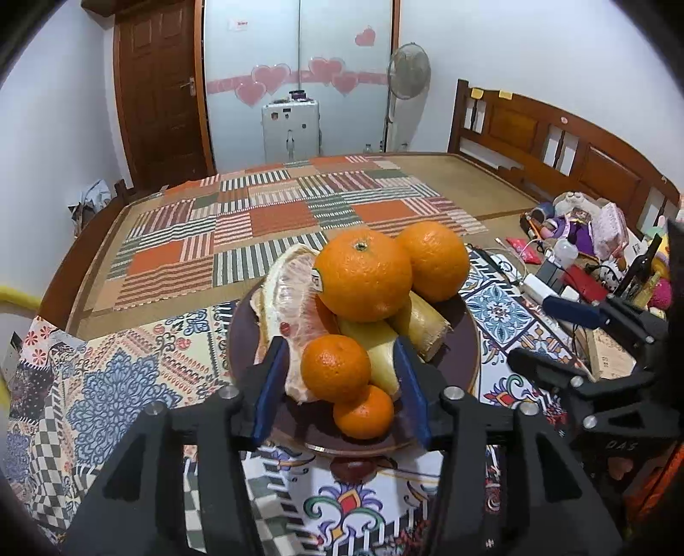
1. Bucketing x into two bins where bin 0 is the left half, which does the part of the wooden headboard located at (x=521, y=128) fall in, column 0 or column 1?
column 1
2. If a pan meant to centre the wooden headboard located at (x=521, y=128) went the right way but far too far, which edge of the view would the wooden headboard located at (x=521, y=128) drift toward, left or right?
left
